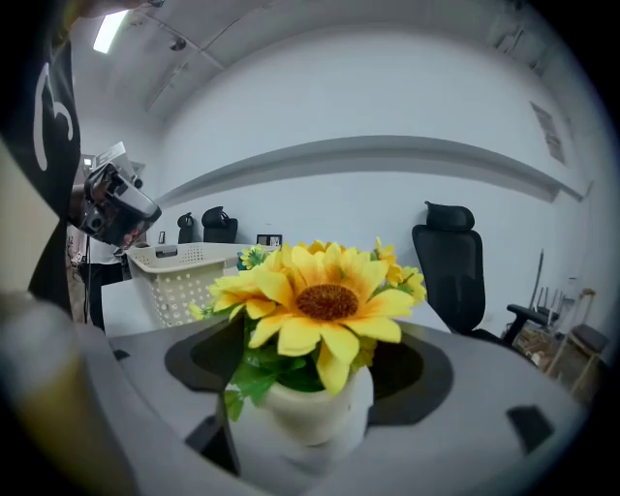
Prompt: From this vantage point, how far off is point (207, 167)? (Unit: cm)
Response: Around 105.4 centimetres.

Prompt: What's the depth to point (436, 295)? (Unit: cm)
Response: 50.3 centimetres, roughly.

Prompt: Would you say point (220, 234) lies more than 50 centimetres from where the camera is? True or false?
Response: true

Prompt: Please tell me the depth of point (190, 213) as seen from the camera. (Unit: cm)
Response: Looks like 129.7 centimetres.

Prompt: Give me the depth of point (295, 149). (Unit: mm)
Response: Looks like 823 millimetres.

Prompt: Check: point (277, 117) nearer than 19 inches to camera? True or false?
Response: false

